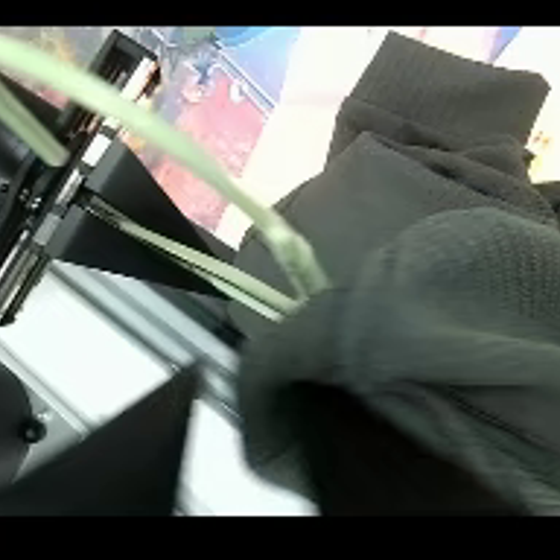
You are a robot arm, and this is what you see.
From where this photo was taken, how far away is the spot at pixel (68, 409)?
55.1 centimetres
how far apart the spot at pixel (68, 409) and the spot at pixel (503, 126)
39.5 centimetres
i need the depth for the spot at pixel (36, 418)
55.6 centimetres
